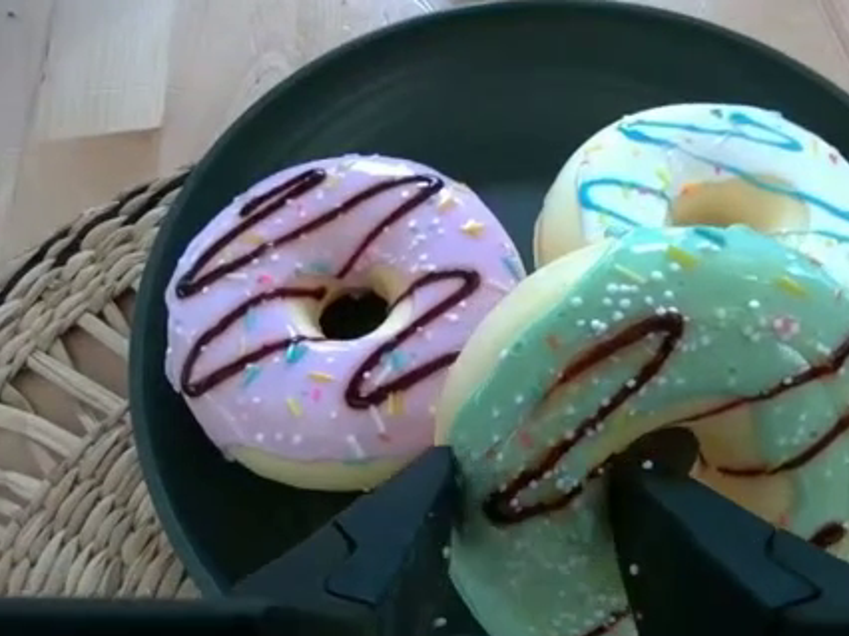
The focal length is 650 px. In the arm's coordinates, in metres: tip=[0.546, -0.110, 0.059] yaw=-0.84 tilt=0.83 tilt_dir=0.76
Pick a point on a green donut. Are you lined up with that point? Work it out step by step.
Green donut: at (690, 431)
Where the gripper would land, going straight down: (535, 478)
Gap right in the picture ≈ 0.022 m
Gap up in the picture ≈ 0.002 m
Picture right, in the arm's axes = (cos(yaw), sin(yaw)) = (cos(-0.84), sin(-0.84)) = (0.667, -0.745)
Picture up, in the arm's axes = (-sin(yaw), cos(yaw)) = (0.745, 0.667)
Move = gap right * picture right + gap up * picture up = 0.022 * (0.667, -0.745) + 0.002 * (0.745, 0.667) = (0.016, -0.015) m
Goal = tip + move = (0.546, -0.110) + (0.016, -0.015) = (0.562, -0.125) m
Length of the move = sqrt(0.016^2 + (-0.015)^2) = 0.022 m
Lined up (within 0.02 m)? 0.022 >= 0.02, so no
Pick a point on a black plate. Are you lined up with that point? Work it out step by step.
Black plate: at (232, 497)
Where the gripper would land, going straight down: (535, 478)
Gap right in the picture ≈ -0.064 m
Gap up in the picture ≈ 0.006 m, ignoring height (the point only appears below the landing spot because of the viewpoint)
Picture right, in the arm's axes = (cos(yaw), sin(yaw)) = (cos(-0.84), sin(-0.84)) = (0.667, -0.745)
Picture up, in the arm's axes = (-sin(yaw), cos(yaw)) = (0.745, 0.667)
Move = gap right * picture right + gap up * picture up = -0.064 * (0.667, -0.745) + 0.006 * (0.745, 0.667) = (-0.038, 0.052) m
Goal = tip + move = (0.546, -0.110) + (-0.038, 0.052) = (0.508, -0.058) m
Length of the move = sqrt((-0.038)^2 + 0.052^2) = 0.064 m
Lined up (within 0.02 m)? 0.064 >= 0.02, so no
